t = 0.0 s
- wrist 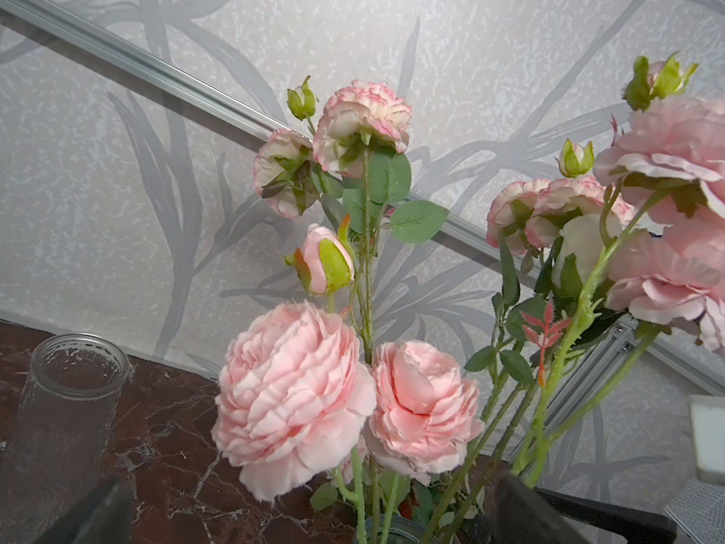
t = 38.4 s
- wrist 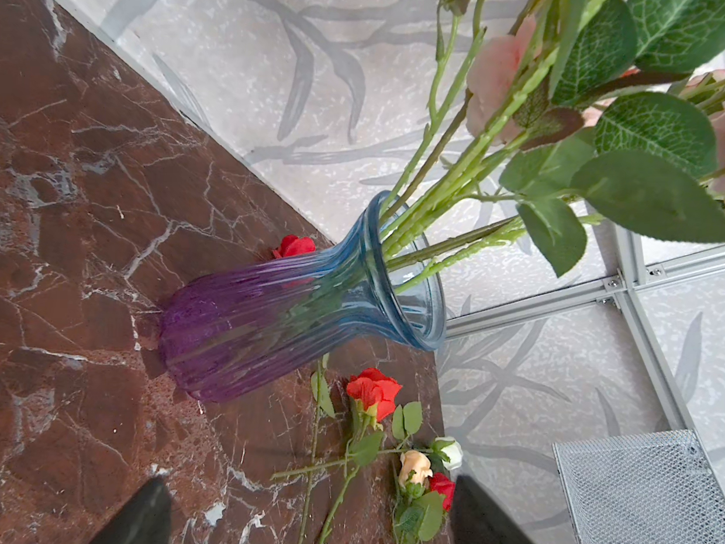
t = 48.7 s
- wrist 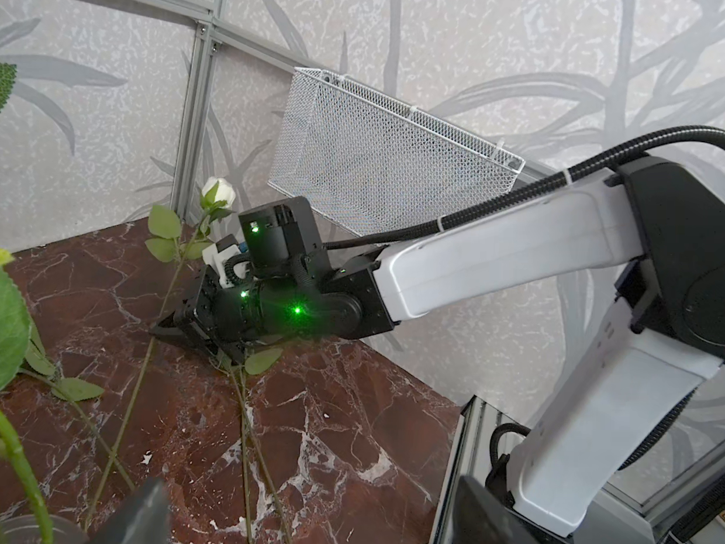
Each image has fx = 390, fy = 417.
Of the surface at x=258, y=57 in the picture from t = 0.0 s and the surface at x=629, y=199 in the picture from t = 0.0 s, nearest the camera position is the surface at x=629, y=199 in the picture from t = 0.0 s.
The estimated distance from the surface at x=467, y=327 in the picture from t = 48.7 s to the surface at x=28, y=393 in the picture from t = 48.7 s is 644 mm.
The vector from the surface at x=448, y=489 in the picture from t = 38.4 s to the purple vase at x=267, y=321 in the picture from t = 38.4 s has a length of 501 mm.
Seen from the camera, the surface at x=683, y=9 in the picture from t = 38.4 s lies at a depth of 145 mm.
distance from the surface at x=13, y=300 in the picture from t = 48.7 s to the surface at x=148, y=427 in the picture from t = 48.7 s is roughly 359 mm
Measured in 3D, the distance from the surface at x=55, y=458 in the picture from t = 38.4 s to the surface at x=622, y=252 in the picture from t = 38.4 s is 792 mm.
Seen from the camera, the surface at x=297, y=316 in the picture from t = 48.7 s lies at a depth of 375 mm.
